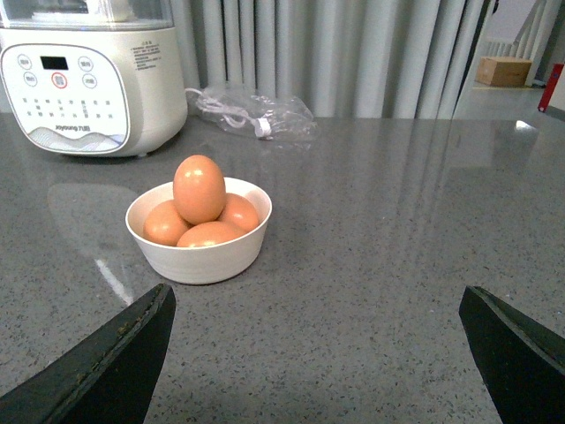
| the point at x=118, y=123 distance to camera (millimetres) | 441 |
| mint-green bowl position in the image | can't see any mint-green bowl |
